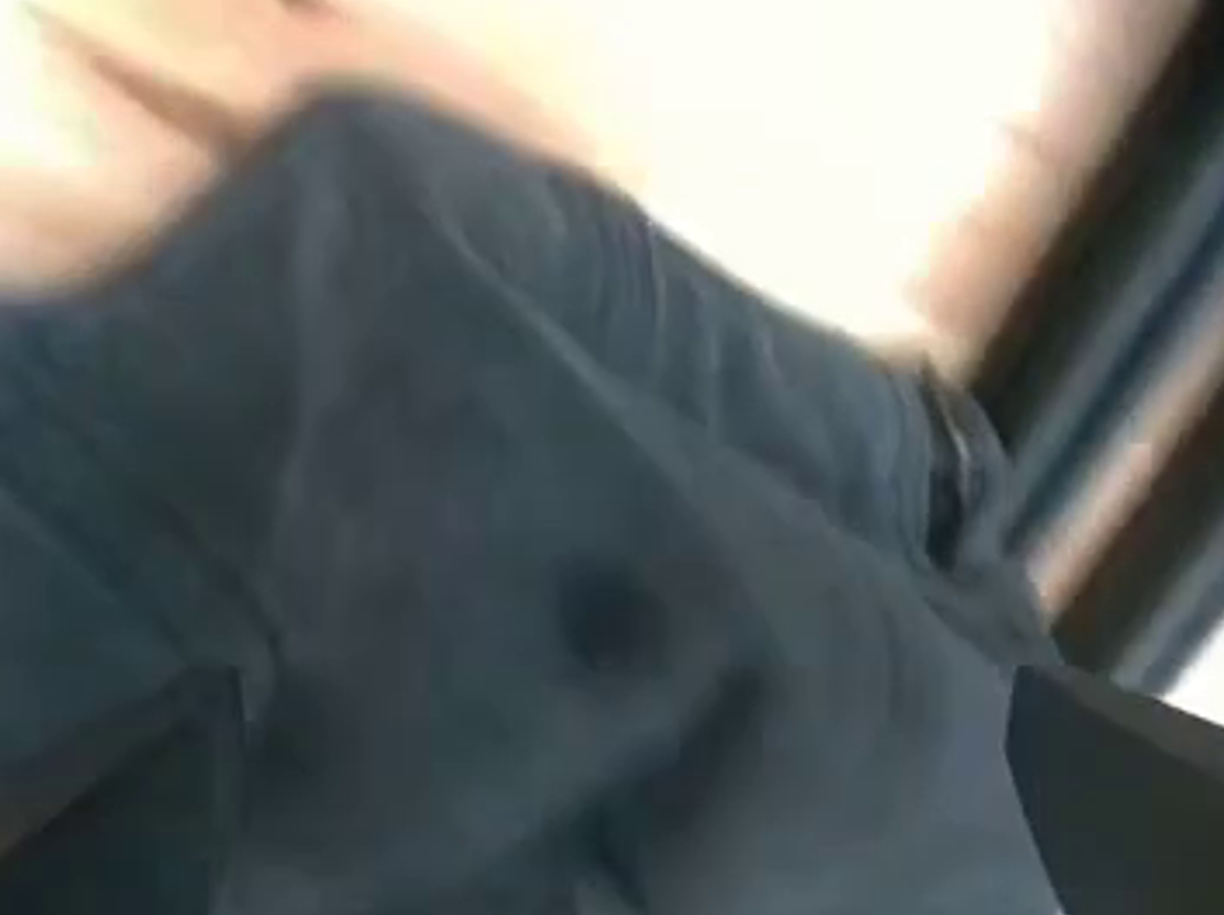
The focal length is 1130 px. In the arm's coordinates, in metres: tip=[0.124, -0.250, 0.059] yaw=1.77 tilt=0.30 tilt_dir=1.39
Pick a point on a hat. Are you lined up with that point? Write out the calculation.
Hat: pixel (476, 549)
Spot straight below the gripper: (485, 454)
Gap right in the image ≈ -0.002 m
Gap up in the image ≈ -0.015 m
Image right, in the arm's axes = (cos(yaw), sin(yaw)) = (cos(1.77), sin(1.77)) = (-0.198, 0.980)
Image up, in the arm's axes = (-sin(yaw), cos(yaw)) = (-0.980, -0.198)
Move = gap right * image right + gap up * image up = -0.002 * (-0.198, 0.980) + (-0.015) * (-0.980, -0.198) = (0.015, 0.001) m
New position = tip + move = (0.124, -0.250) + (0.015, 0.001) = (0.139, -0.249) m
Length of the move = sqrt(0.015^2 + 0.001^2) = 0.015 m
Lined up (within 0.02 m)? 0.015 < 0.02, so yes
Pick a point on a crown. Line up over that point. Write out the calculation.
Crown: pixel (618, 705)
Spot straight below the gripper: (485, 454)
Gap right in the image ≈ 0.020 m
Gap up in the image ≈ -0.043 m
Image right, in the arm's axes = (cos(yaw), sin(yaw)) = (cos(1.77), sin(1.77)) = (-0.198, 0.980)
Image up, in the arm's axes = (-sin(yaw), cos(yaw)) = (-0.980, -0.198)
Move = gap right * image right + gap up * image up = 0.020 * (-0.198, 0.980) + (-0.043) * (-0.980, -0.198) = (0.038, 0.028) m
New position = tip + move = (0.124, -0.250) + (0.038, 0.028) = (0.162, -0.222) m
Length of the move = sqrt(0.038^2 + 0.028^2) = 0.047 m
Lined up before the move (within 0.02 m)? 0.047 >= 0.02, so no
